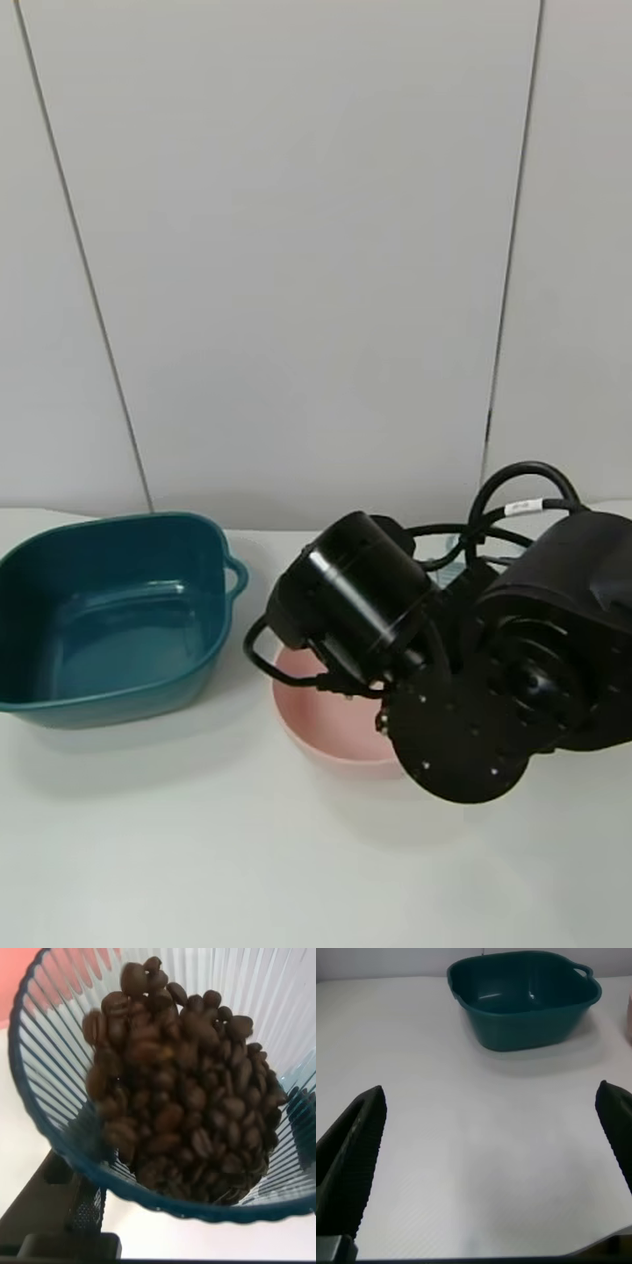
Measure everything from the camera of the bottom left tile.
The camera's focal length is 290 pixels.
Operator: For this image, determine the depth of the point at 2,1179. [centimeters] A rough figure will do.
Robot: Roughly 22 cm from the viewpoint.
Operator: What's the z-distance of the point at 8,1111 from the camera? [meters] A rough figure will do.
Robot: The camera is 0.20 m from the point at 8,1111.
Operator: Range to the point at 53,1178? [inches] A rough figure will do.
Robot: It's 3 in away.
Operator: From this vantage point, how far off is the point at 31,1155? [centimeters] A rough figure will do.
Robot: The camera is 24 cm from the point at 31,1155.
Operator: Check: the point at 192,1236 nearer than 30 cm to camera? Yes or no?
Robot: no
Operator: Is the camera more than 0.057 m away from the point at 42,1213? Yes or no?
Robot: yes
